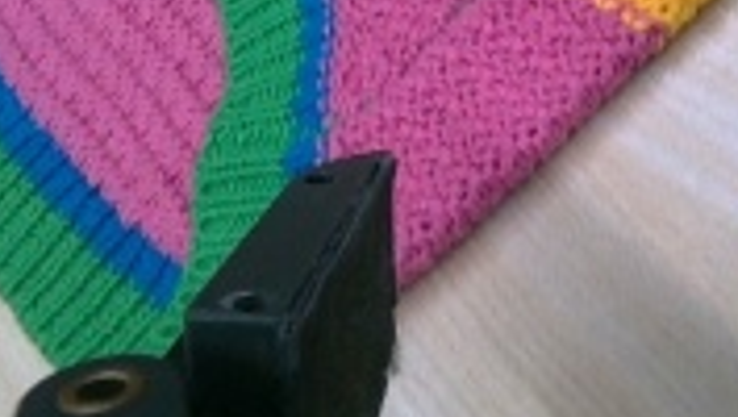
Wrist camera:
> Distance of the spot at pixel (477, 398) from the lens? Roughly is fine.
13 cm from the camera.
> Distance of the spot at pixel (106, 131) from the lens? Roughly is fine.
17 cm from the camera.
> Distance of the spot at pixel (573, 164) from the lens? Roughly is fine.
13 cm from the camera.
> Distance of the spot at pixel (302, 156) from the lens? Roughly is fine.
14 cm from the camera.
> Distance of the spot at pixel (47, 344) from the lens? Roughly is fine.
16 cm from the camera.
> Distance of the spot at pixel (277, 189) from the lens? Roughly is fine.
14 cm from the camera.
